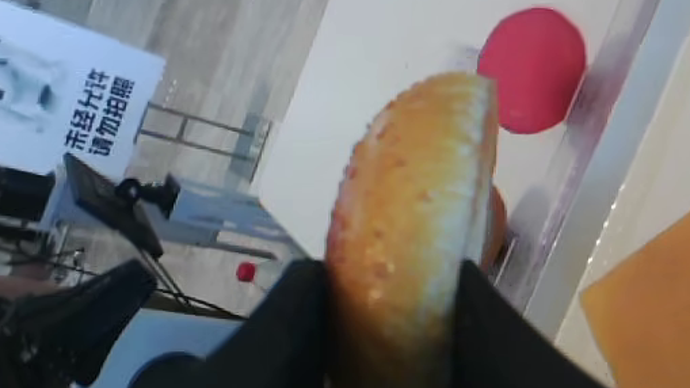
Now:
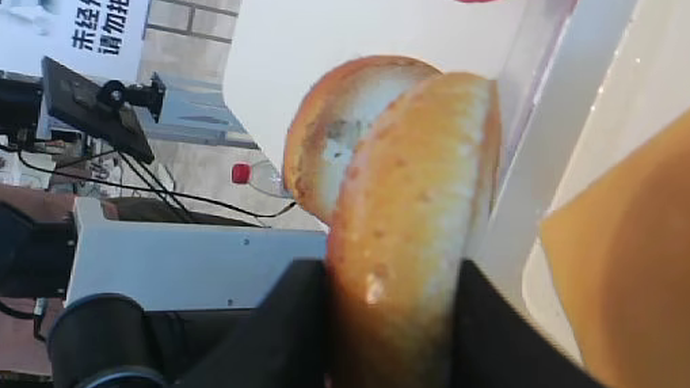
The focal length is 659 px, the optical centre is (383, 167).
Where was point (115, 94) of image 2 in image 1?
[132, 191]
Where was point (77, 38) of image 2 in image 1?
[71, 138]
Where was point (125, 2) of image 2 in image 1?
[122, 107]
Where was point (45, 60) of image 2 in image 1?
[67, 155]
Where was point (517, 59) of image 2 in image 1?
[552, 176]
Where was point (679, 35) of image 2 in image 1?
[672, 168]
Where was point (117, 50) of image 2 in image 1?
[107, 152]
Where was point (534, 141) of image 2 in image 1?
[565, 238]
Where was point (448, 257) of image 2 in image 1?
moved
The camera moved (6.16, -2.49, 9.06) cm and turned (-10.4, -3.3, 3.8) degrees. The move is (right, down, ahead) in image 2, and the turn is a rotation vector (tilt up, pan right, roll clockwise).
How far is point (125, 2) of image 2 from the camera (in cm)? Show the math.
Match in image 1: (122, 107)
Lens distortion: small
With the camera's turn undone = (122, 107) rotated by (10.4, 3.3, -3.8) degrees = (150, 2)
Parallax in x = 150 - 125 = 25 px
Pixels from centre = 150 - 383 = -233 px
Depth = (focal length * move right - pixels from centre * move ahead) / parallax = (659 * 6.16 - (-233) * 9.06) / 25 = (4059.44 - (-2110.98)) / 25 = 6170.42 / 25 = 246.8 cm
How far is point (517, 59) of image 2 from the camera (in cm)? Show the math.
Match in image 1: (552, 176)
Lens distortion: small
With the camera's turn undone = (552, 176) rotated by (10.4, 3.3, -3.8) degrees = (592, 42)
Parallax in x = 592 - 517 = 75 px
Pixels from centre = 592 - 383 = 209 px
Depth = (focal length * move right - pixels from centre * move ahead) / parallax = (659 * 6.16 - 209 * 9.06) / 75 = (4059.44 - 1893.54) / 75 = 2165.9 / 75 = 28.9 cm
